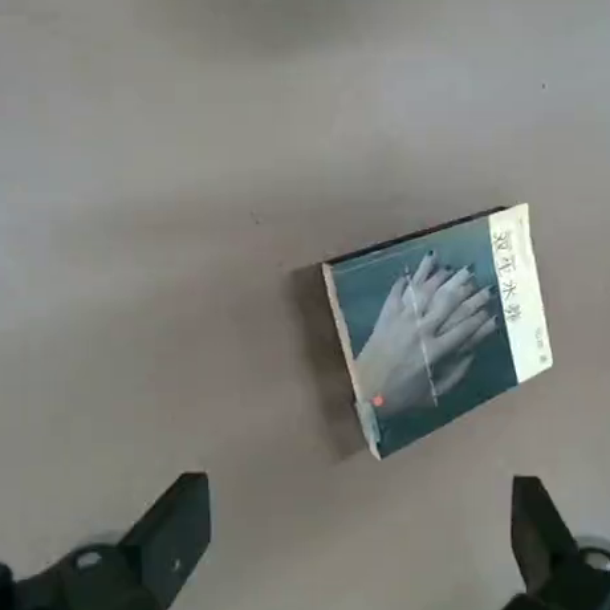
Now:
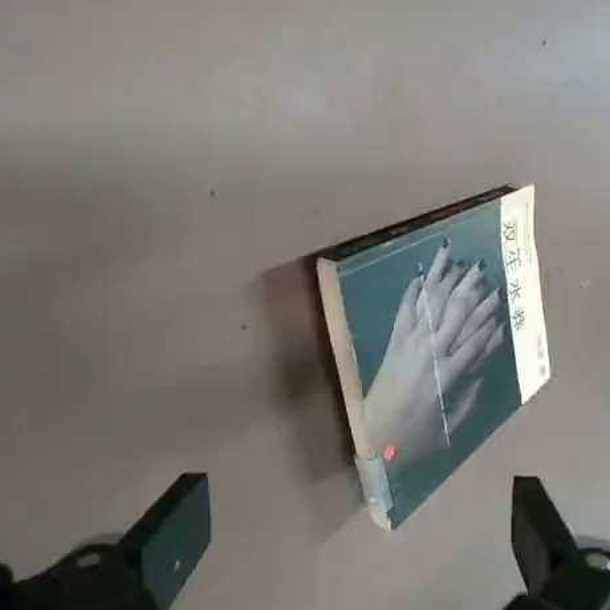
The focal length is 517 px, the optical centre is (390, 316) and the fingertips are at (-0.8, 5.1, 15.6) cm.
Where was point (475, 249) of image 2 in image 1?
[463, 256]
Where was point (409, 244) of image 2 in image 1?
[397, 252]
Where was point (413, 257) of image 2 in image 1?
[400, 262]
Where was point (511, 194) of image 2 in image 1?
[501, 212]
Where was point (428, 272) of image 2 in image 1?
[415, 273]
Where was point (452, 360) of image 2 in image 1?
[440, 339]
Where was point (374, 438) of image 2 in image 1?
[364, 389]
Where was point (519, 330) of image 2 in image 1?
[514, 322]
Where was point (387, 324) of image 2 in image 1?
[375, 310]
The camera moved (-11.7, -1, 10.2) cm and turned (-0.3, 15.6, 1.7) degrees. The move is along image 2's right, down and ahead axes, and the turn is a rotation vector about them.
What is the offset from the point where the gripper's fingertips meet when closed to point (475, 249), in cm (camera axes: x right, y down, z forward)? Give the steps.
In image 1: (463, 256)
Lens distortion: small
Corrected for the turn = (463, 256) rotated by (0.3, -15.6, -1.7) degrees = (320, 253)
Shift in x = 320 - 475 = -155 px
Pixels from centre = 320 - 390 = -70 px
Depth = (focal length * move right - pixels from centre * move ahead) / shift = (517 * (-11.7) - (-70) * 10.2) / (-155) = (-6048.9 - (-714)) / (-155) = -5334.9 / (-155) = 34.4 cm
Right of the camera = (x - centre x) * depth / focal length = (475 - 390) * 34.4 / 517 = 5.7 cm
Down from the camera = (y - centre y) * depth / focal length = (249 - 316) * 34.4 / 517 = -4.5 cm
Offset = (right, down, depth) - fingertips = (5.7, -4.5, 34.4) - (-0.8, 5.1, 15.6) = (6.5, -9.6, 18.8) cm
Between the fingers? no
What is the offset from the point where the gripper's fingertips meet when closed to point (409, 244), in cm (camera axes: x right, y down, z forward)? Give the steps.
In image 1: (397, 252)
Lens distortion: small
Corrected for the turn = (397, 252) rotated by (0.3, -15.6, -1.7) degrees = (251, 249)
Shift in x = 251 - 409 = -158 px
Pixels from centre = 251 - 390 = -139 px
Depth = (focal length * move right - pixels from centre * move ahead) / shift = (517 * (-11.7) - (-139) * 10.2) / (-158) = (-6048.9 - (-1417.8)) / (-158) = -4631.1 / (-158) = 29.3 cm
Right of the camera = (x - centre x) * depth / focal length = (409 - 390) * 29.3 / 517 = 1.1 cm
Down from the camera = (y - centre y) * depth / focal length = (244 - 316) * 29.3 / 517 = -4.1 cm
Offset = (right, down, depth) - fingertips = (1.1, -4.1, 29.3) - (-0.8, 5.1, 15.6) = (1.9, -9.2, 13.7) cm
Between the fingers? no
